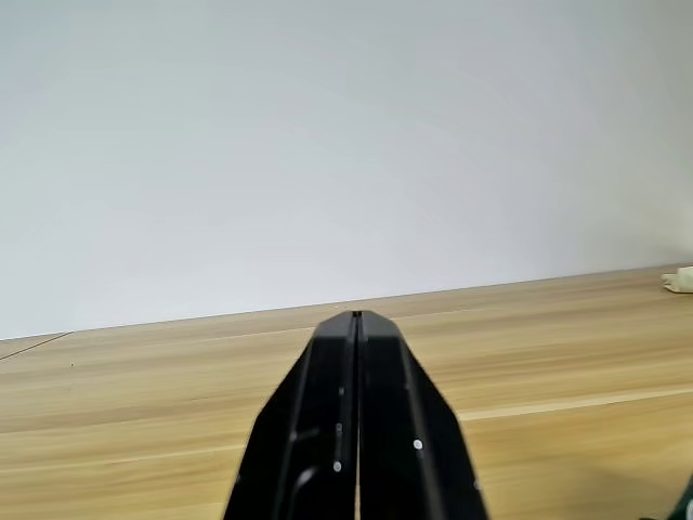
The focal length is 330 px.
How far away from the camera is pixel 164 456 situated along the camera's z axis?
0.25m

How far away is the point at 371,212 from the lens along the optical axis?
59.6 cm

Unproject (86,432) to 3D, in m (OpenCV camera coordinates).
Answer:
(-0.241, 0.136, 0.296)

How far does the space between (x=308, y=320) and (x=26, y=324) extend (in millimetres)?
536

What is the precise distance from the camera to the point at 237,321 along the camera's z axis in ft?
1.90

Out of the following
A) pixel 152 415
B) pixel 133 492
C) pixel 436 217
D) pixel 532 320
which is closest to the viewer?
pixel 133 492

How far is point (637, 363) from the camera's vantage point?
0.32 m

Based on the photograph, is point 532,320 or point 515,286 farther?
point 515,286

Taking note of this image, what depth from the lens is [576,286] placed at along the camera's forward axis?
23.10 inches

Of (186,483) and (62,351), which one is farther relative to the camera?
(62,351)

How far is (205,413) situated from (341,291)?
0.36 m

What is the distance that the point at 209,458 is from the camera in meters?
0.25

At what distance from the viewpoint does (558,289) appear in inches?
22.76

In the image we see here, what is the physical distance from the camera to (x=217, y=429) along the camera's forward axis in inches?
11.11

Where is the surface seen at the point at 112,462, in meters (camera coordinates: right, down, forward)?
(-0.185, 0.139, 0.253)

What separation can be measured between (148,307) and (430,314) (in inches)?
20.30

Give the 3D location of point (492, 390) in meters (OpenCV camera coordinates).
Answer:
(0.129, 0.098, 0.299)

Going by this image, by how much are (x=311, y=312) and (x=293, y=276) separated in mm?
81

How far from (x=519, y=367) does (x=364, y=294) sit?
0.34 meters

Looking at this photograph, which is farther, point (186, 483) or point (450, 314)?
point (450, 314)

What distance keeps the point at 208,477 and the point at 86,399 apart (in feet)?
0.76

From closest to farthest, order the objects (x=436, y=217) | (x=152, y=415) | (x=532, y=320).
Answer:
(x=152, y=415) → (x=532, y=320) → (x=436, y=217)

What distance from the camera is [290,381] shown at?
67mm
